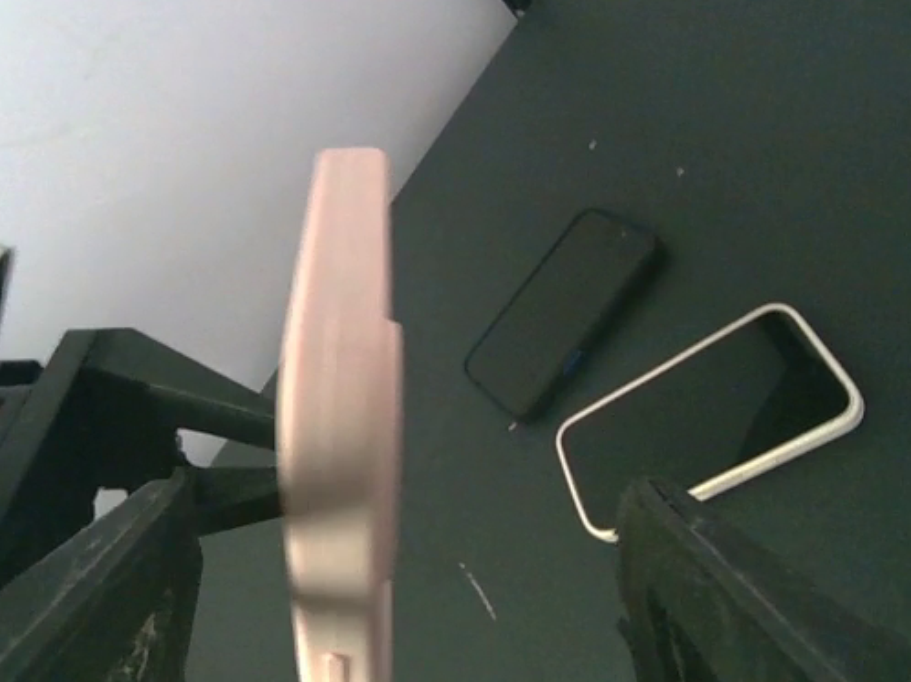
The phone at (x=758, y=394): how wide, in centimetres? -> 7.6 cm
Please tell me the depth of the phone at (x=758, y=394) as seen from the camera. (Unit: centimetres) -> 36.3 cm
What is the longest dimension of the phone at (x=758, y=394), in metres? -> 0.152 m
